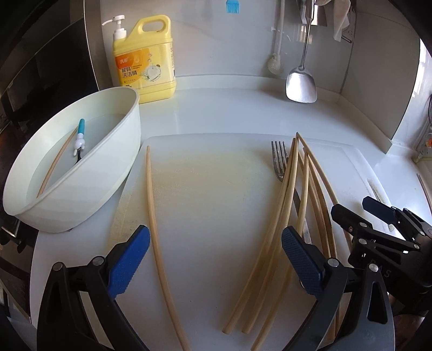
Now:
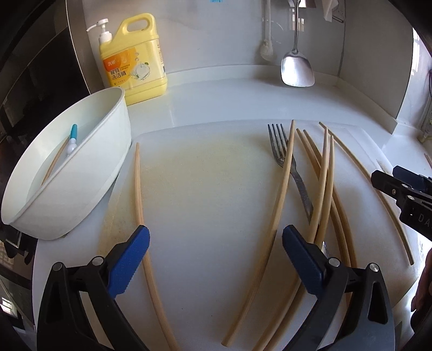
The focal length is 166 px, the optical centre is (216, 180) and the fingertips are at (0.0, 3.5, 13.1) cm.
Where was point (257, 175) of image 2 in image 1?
[259, 187]
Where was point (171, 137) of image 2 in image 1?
[180, 143]
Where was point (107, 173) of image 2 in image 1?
[118, 173]
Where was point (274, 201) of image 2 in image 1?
[273, 211]
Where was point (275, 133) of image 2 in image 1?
[277, 150]
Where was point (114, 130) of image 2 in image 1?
[128, 132]
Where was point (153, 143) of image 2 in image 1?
[163, 147]
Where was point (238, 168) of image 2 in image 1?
[242, 180]
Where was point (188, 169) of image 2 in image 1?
[196, 176]
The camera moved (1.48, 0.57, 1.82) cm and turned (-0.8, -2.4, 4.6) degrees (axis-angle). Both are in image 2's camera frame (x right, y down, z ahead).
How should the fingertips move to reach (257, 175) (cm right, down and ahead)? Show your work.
In image 1: (259, 187)
Lens distortion: small
Without the rotation = (259, 187) rotated by (0.8, 2.4, -4.6) degrees = (267, 181)
Shift in x = 267 - 257 = 10 px
Pixels from centre = 267 - 216 = 51 px
Depth = (focal length · move right - pixels from centre · move ahead) / shift = (166 · 1.48 - 51 · 1.82) / 10 = (245.68 - 92.82) / 10 = 152.86 / 10 = 15.3 cm
Right of the camera = (x - centre x) · depth / focal length = (257 - 216) · 15.3 / 166 = 3.8 cm
Down from the camera = (y - centre y) · depth / focal length = (175 - 180) · 15.3 / 166 = -0.5 cm
From the fingertips = (right, down, depth) - fingertips = (3.8, -0.5, 15.3) - (0.0, 3.5, 13.1) = (3.8, -4.0, 2.2) cm
Between the fingers? no
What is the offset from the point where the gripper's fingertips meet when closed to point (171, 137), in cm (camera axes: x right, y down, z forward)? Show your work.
In image 1: (180, 143)
Lens distortion: too large to triangulate
Depth ≈ 20.6 cm
Right of the camera ≈ -5.9 cm
Down from the camera ≈ -5.7 cm
From the fingertips = (right, down, depth) - fingertips = (-5.9, -5.7, 20.6) - (0.0, 3.5, 13.1) = (-5.9, -9.2, 7.5) cm
Between the fingers? no
